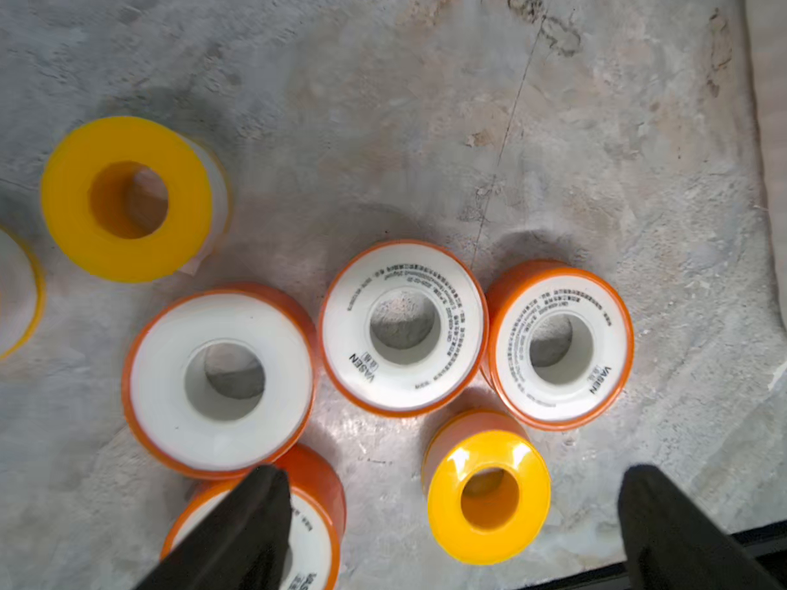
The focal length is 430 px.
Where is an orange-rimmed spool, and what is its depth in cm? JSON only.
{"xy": [560, 394], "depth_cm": 20.7}
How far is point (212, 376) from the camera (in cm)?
20.8
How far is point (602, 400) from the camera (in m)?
0.21
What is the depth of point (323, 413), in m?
0.22
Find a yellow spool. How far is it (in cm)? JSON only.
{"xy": [512, 480], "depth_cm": 21.3}
